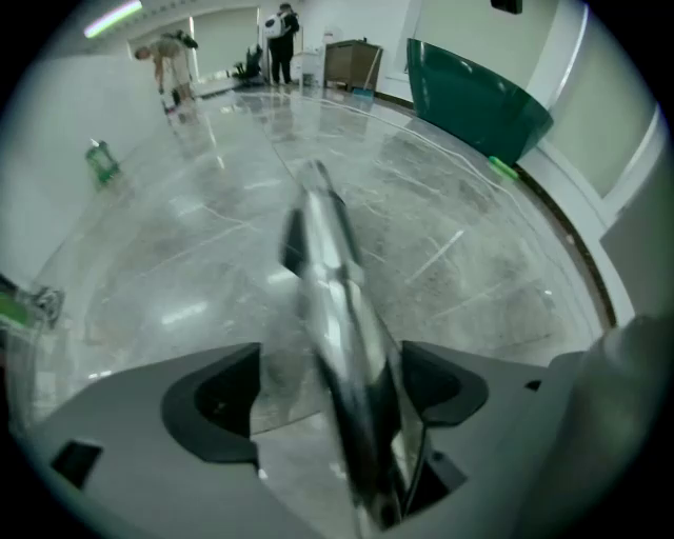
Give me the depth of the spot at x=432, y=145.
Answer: 41.8 centimetres or so.
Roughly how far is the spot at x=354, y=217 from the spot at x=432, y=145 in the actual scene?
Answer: It comes to 52.7 centimetres.
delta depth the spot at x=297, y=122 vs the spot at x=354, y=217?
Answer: It's 17.9 centimetres farther away.
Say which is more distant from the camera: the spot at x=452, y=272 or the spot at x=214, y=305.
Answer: The spot at x=452, y=272 lies farther out.
